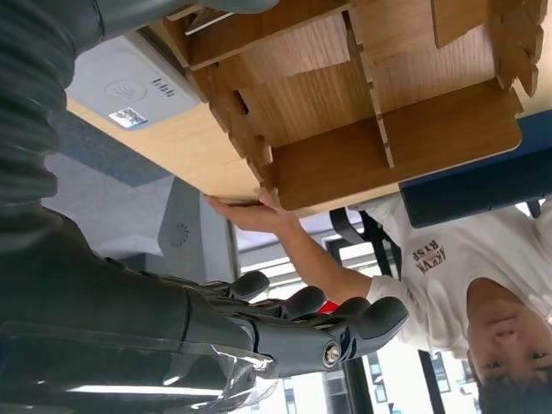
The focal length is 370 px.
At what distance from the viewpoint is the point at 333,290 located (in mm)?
765

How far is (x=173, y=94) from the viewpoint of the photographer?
325mm

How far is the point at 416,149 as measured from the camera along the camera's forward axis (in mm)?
282

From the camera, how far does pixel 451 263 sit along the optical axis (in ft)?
2.701

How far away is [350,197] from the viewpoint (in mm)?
295

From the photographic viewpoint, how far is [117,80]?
0.986 feet

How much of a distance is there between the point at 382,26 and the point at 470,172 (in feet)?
1.250

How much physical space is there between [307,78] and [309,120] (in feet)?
0.124

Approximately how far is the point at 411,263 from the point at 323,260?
29.4cm

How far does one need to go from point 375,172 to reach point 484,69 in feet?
0.370

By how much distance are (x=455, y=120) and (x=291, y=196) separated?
0.471 feet

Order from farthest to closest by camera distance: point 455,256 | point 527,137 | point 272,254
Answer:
point 272,254, point 455,256, point 527,137

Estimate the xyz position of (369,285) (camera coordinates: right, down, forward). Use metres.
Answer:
(0.212, 0.178, 0.820)

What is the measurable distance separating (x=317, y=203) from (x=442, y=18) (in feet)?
0.514

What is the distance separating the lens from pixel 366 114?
0.303 metres

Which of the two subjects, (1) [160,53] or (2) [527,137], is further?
(2) [527,137]

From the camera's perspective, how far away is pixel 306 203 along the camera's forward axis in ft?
1.000

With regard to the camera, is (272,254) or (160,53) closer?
(160,53)

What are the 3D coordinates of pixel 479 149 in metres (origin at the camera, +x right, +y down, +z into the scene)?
(0.151, -0.043, 0.264)

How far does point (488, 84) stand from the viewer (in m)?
0.276

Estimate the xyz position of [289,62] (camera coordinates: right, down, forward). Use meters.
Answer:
(0.010, -0.099, 0.254)

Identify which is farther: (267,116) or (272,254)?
(272,254)

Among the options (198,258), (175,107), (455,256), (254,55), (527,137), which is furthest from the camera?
(198,258)
